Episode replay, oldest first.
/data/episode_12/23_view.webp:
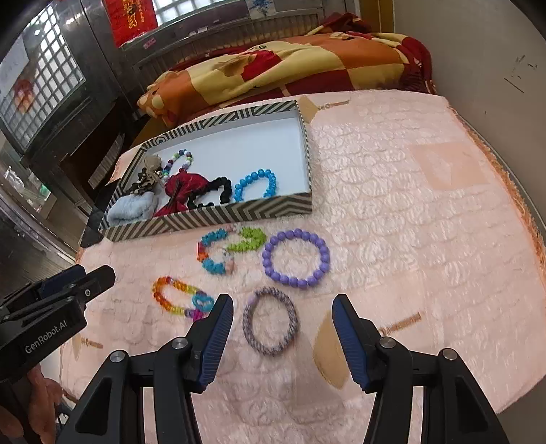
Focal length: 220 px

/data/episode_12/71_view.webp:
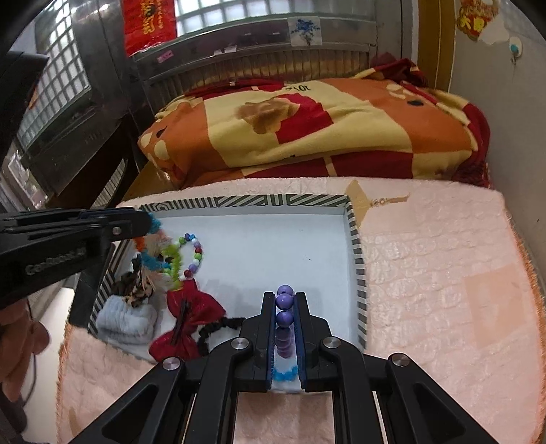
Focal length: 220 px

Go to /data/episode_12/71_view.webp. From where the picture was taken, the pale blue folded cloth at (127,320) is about 198 millimeters away.
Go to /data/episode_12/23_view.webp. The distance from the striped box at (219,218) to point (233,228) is 20 millimeters.
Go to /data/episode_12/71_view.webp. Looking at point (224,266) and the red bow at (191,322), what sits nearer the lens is the red bow at (191,322).
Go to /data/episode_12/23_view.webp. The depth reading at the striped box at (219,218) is 249 millimeters.
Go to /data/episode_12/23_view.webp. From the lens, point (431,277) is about 175 millimeters away.
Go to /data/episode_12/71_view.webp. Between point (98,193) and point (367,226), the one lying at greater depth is point (98,193).
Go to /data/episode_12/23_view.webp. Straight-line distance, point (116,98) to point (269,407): 929 millimeters.
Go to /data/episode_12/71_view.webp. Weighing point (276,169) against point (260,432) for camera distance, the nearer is point (260,432).
